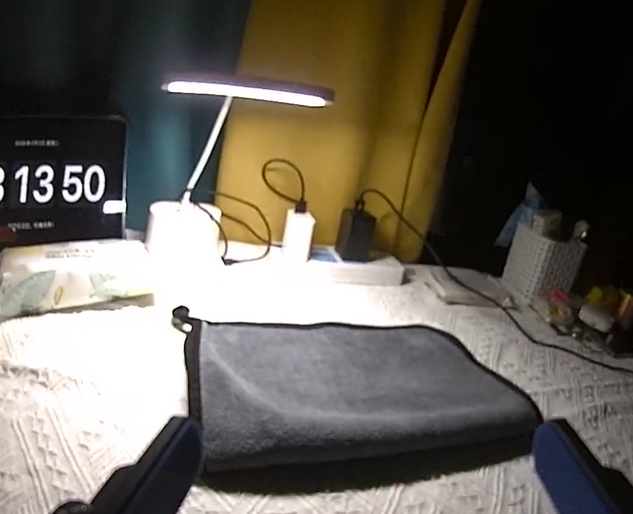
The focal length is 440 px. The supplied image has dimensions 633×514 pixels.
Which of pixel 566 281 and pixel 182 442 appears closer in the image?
pixel 182 442

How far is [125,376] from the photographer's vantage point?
0.325 metres

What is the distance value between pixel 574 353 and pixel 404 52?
1.541 feet

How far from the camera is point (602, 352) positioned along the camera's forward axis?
516mm

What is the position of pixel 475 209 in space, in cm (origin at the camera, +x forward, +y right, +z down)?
(69.2, 26.3, -8.4)

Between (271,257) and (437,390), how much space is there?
298 mm

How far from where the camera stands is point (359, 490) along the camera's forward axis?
26.5 centimetres

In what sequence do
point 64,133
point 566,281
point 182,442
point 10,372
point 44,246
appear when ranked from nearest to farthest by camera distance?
1. point 182,442
2. point 10,372
3. point 44,246
4. point 64,133
5. point 566,281

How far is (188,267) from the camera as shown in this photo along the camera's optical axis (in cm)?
52.2

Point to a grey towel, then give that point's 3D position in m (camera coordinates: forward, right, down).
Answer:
(352,391), at (0.359, 0.030, 0.115)

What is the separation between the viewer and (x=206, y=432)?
265 millimetres

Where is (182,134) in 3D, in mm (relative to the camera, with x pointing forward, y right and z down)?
(546, -179, -165)

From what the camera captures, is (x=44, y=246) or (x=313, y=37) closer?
(x=44, y=246)

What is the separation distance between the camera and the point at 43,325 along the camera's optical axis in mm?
356

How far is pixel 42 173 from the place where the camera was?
45.8cm

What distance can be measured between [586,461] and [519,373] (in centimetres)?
41.2

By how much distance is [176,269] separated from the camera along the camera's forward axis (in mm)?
511

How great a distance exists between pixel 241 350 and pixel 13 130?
1.344 ft
